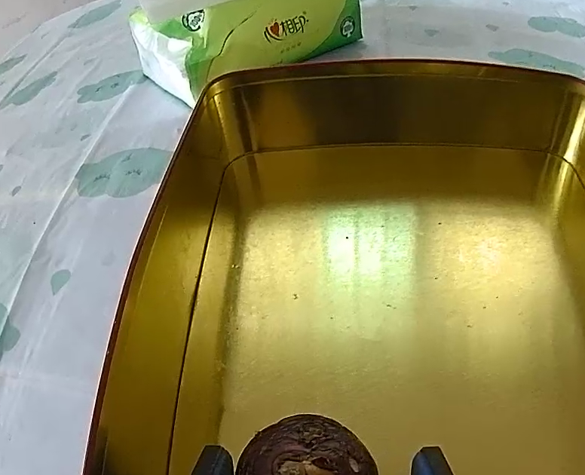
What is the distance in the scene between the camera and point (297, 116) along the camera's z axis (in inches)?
8.13

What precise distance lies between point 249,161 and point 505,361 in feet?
0.478

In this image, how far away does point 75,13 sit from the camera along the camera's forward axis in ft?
1.739

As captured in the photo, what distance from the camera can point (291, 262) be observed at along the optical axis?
184mm

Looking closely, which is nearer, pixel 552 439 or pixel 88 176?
pixel 552 439

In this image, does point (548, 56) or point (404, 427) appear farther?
point (548, 56)

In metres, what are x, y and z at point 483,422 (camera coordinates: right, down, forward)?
(0.061, 0.057, 0.131)

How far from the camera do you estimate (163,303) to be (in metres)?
0.149

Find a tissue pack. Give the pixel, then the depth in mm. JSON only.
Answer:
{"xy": [249, 23], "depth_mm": 259}

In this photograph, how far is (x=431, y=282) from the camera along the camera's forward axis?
6.67 inches

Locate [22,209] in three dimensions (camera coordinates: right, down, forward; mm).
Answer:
(-161, -24, 247)

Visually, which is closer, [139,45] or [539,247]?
[539,247]

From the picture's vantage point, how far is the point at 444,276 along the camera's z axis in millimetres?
170

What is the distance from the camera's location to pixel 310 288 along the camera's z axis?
0.572 ft

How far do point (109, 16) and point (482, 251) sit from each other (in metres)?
0.496

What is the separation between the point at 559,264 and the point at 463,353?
0.203ft

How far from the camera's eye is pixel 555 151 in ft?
0.650

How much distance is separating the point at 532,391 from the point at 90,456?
136 mm
